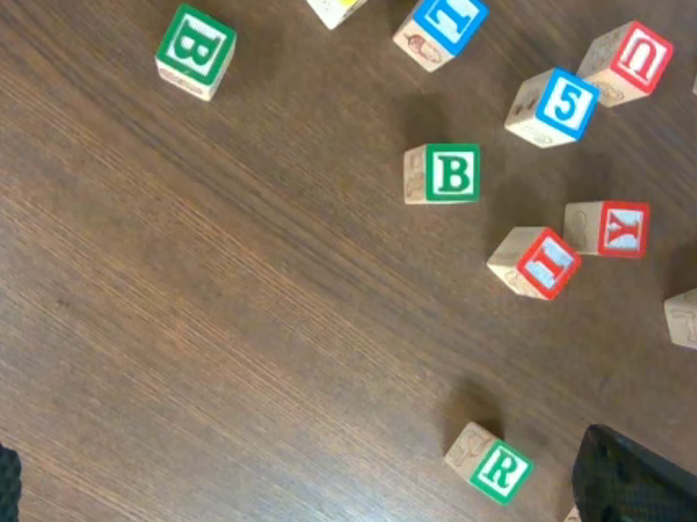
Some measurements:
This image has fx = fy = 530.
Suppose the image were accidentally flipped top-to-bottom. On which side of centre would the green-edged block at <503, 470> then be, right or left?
Right.

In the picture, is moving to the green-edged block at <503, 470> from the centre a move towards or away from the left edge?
Away from.

